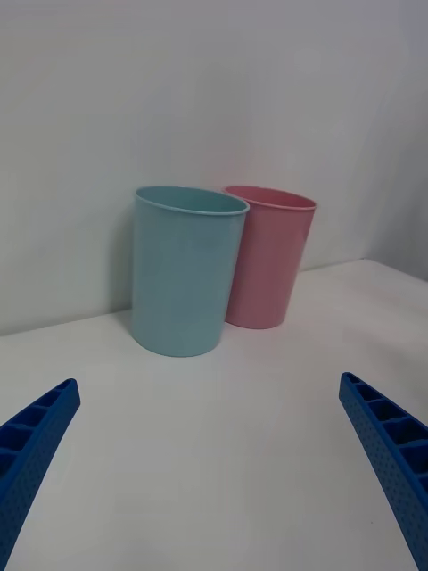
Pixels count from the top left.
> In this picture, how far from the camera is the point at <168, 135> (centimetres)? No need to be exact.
Depth: 54 cm.
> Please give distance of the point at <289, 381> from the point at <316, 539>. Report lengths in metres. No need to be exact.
Approximately 0.21 m.
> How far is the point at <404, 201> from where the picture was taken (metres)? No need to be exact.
Roughly 1.04 m from the viewpoint.
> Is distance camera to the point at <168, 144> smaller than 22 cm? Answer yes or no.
No
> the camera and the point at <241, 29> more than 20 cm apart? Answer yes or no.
Yes
